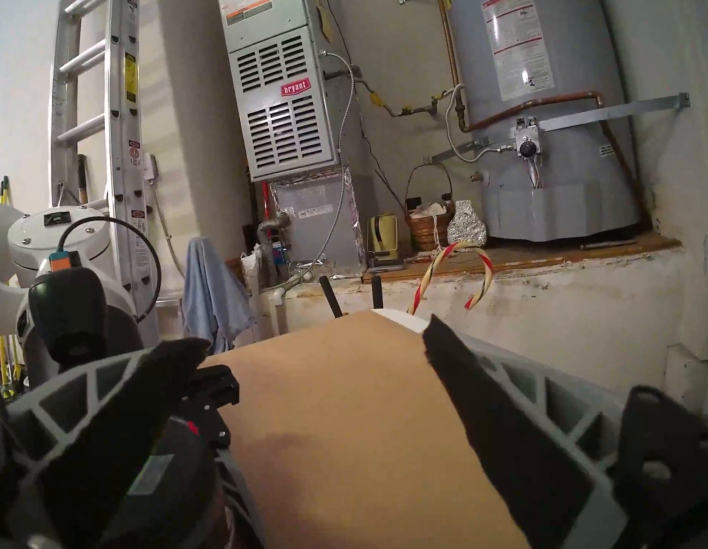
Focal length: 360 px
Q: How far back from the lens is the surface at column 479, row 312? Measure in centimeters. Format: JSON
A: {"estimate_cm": 121.8}
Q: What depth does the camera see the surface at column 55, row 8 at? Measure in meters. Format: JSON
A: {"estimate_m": 1.293}
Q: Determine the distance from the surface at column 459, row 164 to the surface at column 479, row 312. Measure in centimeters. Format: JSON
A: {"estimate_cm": 75.4}
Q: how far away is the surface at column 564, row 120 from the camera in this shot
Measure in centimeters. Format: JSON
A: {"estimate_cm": 113.9}
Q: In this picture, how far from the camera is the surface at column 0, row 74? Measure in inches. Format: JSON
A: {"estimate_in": 57.6}
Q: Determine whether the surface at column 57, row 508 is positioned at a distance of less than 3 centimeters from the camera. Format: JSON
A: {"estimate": false}
